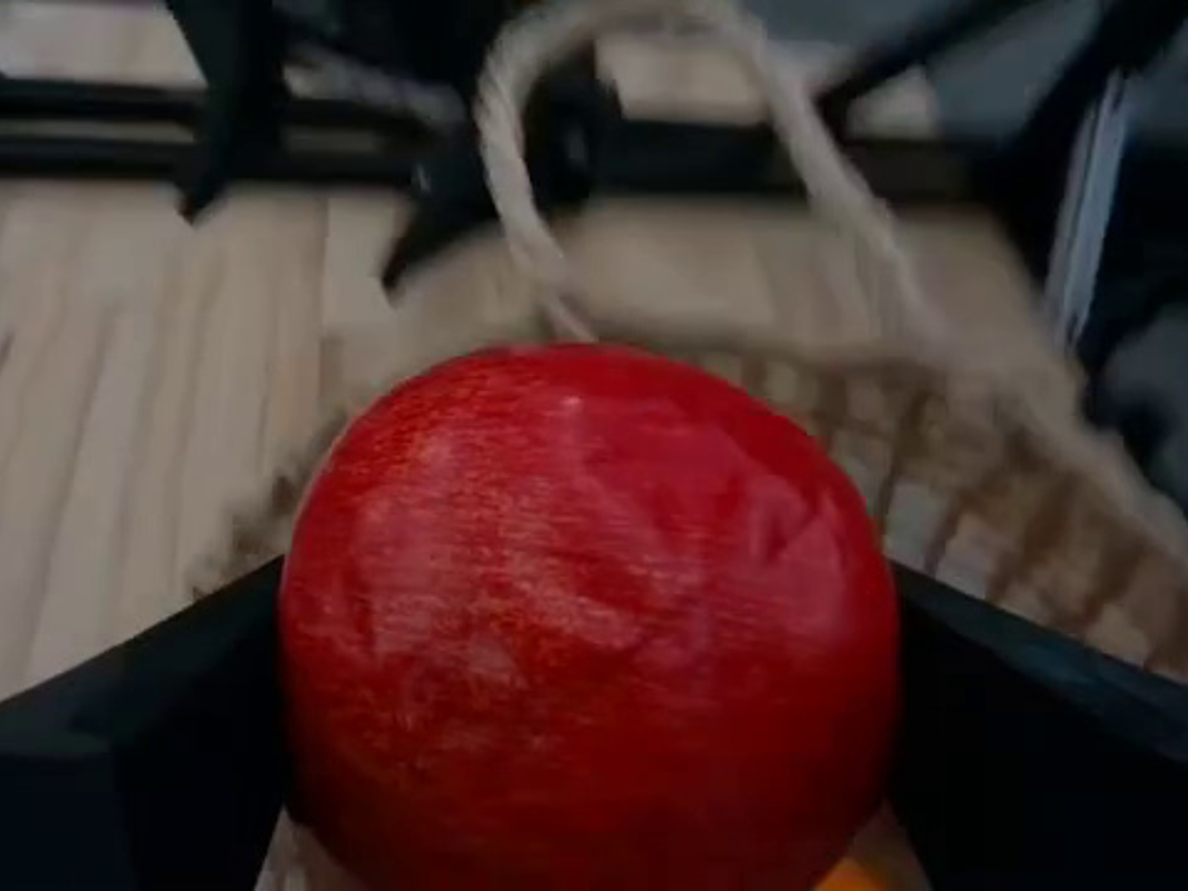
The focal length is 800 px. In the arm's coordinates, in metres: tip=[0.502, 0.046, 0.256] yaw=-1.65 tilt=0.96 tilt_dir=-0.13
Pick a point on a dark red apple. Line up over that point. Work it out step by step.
Dark red apple: at (590, 595)
Spot straight below the gripper: (590, 592)
Error right in the image ~ -0.006 m
Error up in the image ~ -0.015 m
Image right, in the arm's axes = (cos(yaw), sin(yaw)) = (cos(-1.65), sin(-1.65)) = (-0.079, -0.997)
Image up, in the arm's axes = (-sin(yaw), cos(yaw)) = (0.997, -0.079)
Move = error right * image right + error up * image up = -0.006 * (-0.079, -0.997) + (-0.015) * (0.997, -0.079) = (-0.014, 0.007) m
Goal = tip + move = (0.502, 0.046) + (-0.014, 0.007) = (0.488, 0.053) m
Distance to move = sqrt((-0.014)**2 + 0.007**2) = 0.016 m
Lined up already (within 0.02 m)? 0.016 < 0.02, so yes
